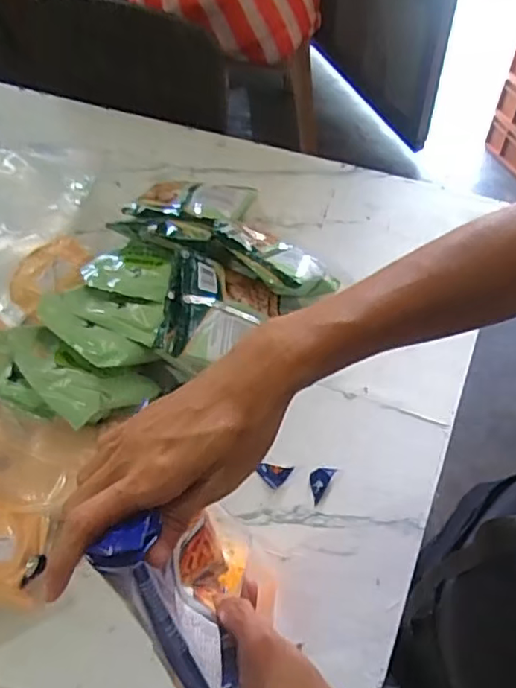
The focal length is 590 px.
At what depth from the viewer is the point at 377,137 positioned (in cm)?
215.8

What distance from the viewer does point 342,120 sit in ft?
6.72

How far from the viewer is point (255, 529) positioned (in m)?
0.62

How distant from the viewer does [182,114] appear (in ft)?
7.39

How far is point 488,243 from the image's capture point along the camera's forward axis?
0.33 m

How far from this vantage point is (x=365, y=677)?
1.778ft

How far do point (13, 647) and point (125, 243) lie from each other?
0.46m

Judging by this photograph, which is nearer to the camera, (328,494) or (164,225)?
(328,494)

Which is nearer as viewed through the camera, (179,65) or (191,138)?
(191,138)

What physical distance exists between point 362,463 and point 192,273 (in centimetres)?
28.9

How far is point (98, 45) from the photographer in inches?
78.07

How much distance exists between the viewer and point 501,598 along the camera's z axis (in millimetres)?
354

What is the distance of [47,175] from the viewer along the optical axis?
892mm

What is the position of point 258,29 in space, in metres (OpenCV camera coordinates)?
(0.005, -0.714, 1.391)

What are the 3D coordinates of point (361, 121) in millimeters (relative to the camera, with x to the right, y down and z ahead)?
(362, -764, 2082)

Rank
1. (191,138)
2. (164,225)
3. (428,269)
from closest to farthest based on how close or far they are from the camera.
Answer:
1. (428,269)
2. (164,225)
3. (191,138)

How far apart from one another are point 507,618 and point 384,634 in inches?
9.61

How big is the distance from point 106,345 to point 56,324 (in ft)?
0.21

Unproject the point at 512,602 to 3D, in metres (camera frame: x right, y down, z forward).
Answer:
(0.155, 0.157, 0.347)

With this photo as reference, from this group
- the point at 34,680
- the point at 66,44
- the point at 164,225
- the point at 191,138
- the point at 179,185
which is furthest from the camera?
the point at 66,44

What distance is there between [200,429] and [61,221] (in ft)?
2.16

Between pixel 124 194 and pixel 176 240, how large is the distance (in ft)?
0.72

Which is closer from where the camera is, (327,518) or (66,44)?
(327,518)
